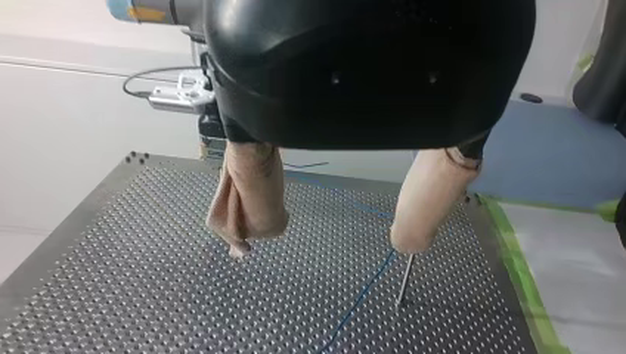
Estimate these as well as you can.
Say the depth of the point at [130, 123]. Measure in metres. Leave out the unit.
1.495
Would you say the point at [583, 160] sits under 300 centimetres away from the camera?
Yes
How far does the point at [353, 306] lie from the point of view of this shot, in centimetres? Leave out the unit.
69.0
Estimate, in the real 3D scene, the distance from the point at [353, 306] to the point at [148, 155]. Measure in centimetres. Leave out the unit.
62.4
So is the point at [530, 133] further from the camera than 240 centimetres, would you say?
No
